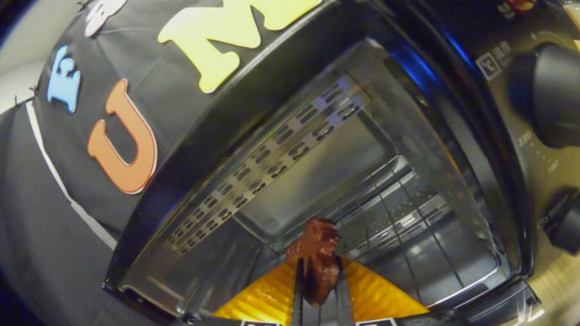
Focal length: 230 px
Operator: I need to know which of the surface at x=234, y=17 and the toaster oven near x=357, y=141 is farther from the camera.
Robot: The surface at x=234, y=17
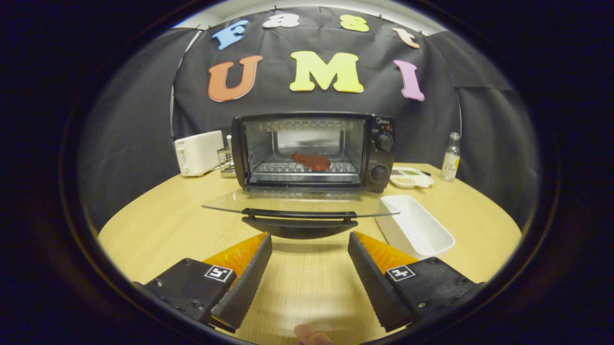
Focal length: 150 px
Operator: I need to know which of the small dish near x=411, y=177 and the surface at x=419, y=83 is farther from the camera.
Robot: The surface at x=419, y=83
